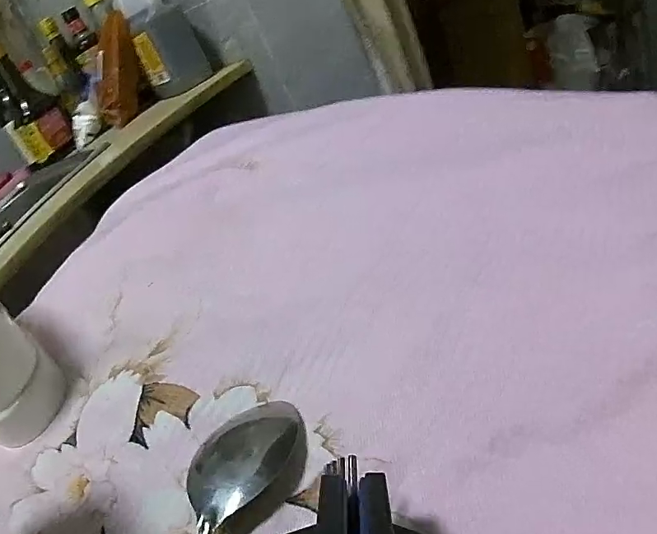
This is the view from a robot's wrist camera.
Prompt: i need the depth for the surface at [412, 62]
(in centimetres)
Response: 68 centimetres

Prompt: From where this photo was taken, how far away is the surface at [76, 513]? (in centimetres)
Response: 17 centimetres

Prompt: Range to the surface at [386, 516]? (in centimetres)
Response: 10 centimetres

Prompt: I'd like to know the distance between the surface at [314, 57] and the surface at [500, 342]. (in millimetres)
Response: 649 millimetres

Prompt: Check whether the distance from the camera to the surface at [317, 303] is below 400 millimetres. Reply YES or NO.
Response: YES

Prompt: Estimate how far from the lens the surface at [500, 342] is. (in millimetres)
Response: 166 millimetres

